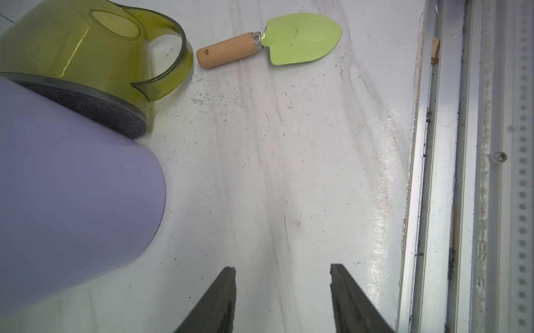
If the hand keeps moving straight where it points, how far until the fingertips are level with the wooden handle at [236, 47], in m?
0.208 m.
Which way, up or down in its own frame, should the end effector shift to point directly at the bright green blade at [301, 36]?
Up.
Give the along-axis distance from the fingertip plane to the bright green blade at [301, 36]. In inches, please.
8.4 in.
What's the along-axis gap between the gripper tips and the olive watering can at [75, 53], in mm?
143 mm.
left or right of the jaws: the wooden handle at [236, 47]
Left.
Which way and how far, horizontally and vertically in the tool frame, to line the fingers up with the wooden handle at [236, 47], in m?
Left 0.048 m, then up 0.108 m.
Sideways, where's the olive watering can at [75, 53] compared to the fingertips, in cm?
Left 19.1 cm.
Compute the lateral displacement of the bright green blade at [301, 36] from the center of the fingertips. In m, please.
Right 0.033 m.
